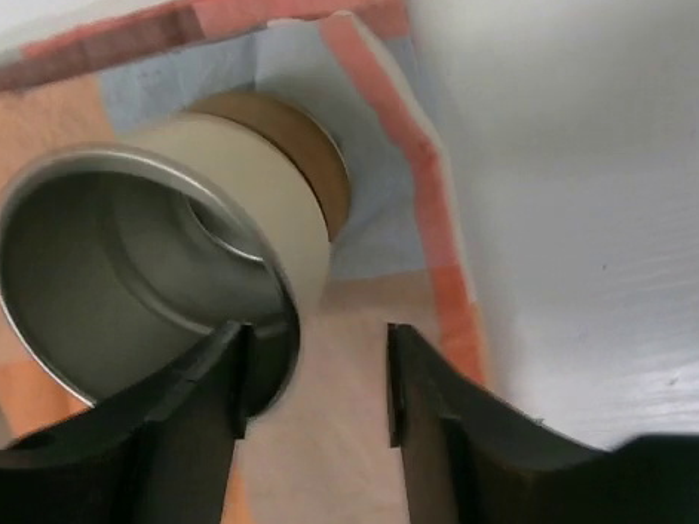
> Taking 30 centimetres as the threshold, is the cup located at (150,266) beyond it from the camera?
no
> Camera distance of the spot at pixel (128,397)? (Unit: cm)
9.5
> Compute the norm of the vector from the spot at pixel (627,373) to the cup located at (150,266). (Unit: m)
0.159
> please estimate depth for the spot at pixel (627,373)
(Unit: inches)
7.7
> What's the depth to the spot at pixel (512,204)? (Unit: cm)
19.0
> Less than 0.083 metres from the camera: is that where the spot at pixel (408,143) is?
no
